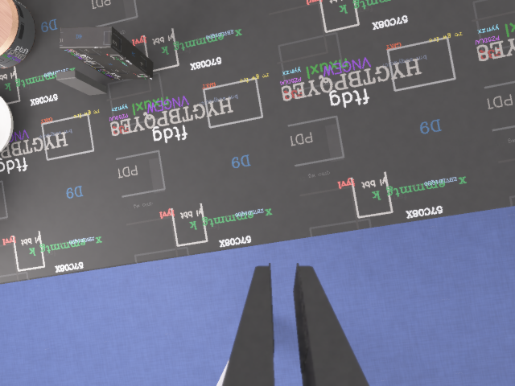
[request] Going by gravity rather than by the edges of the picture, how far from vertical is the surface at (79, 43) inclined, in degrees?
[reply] 88°
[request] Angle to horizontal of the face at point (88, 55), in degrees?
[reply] 90°
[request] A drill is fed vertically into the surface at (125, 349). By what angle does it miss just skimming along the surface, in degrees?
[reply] 90°
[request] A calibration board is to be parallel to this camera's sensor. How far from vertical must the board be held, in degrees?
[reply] 82°
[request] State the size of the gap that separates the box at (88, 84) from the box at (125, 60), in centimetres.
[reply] 1.1 cm
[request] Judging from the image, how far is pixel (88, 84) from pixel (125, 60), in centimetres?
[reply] 6.0 cm
